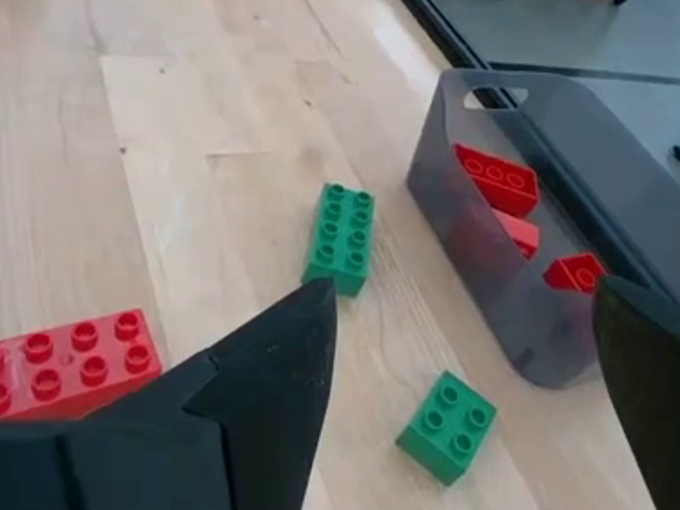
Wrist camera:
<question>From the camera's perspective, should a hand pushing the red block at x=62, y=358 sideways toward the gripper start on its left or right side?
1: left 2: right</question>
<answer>1</answer>
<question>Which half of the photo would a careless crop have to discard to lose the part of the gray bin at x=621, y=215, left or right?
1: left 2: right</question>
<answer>2</answer>
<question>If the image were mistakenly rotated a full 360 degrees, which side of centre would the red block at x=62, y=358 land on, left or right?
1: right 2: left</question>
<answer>2</answer>
